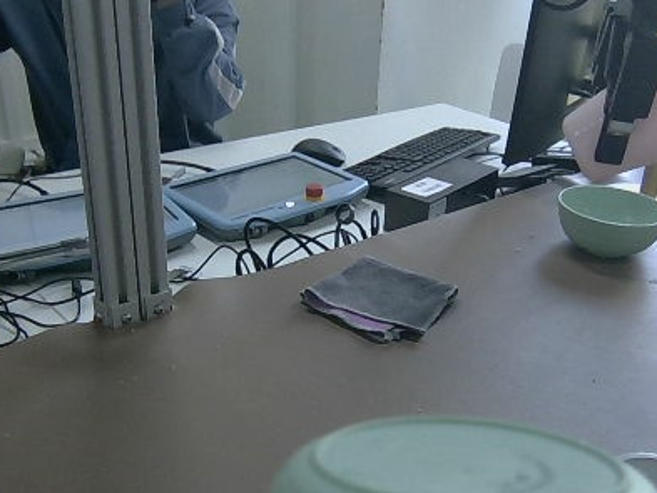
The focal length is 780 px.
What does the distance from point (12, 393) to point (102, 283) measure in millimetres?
124

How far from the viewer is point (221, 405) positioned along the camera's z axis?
0.64m

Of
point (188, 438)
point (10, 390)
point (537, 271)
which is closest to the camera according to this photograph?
point (188, 438)

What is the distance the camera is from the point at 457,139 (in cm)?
162.9

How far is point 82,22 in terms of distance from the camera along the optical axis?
631 millimetres

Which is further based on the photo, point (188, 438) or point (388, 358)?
point (388, 358)

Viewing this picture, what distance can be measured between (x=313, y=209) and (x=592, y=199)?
1.429 feet

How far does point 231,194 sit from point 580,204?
0.56 m

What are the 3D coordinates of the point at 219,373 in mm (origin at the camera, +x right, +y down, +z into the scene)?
(-94, 111, 677)

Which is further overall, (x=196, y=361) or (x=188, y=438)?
(x=196, y=361)

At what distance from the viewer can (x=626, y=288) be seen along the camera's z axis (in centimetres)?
86.4

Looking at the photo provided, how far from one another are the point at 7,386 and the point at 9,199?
2.157ft

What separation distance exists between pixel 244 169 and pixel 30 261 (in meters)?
0.49

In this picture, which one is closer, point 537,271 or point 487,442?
point 487,442

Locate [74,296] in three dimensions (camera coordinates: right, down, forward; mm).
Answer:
(-322, 65, 1008)

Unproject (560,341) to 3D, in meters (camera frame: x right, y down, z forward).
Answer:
(0.229, 0.094, 0.750)

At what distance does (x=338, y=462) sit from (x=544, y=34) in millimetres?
1041

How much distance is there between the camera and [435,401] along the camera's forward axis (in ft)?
2.14

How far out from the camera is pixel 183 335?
2.406 feet

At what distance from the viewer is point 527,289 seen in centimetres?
85.0

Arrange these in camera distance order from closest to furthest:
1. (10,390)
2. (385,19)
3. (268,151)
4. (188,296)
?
(10,390) → (188,296) → (268,151) → (385,19)

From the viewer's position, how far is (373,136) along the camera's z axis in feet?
5.55

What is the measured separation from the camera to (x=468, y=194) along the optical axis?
1.29 meters
